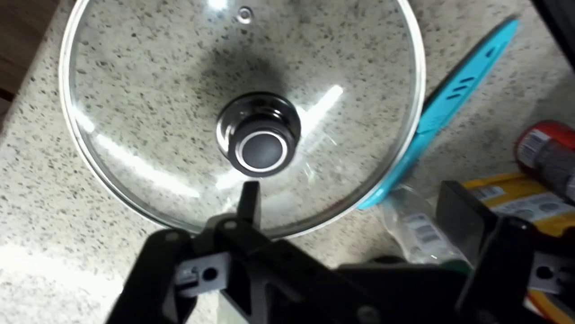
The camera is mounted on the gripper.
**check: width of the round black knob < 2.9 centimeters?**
no

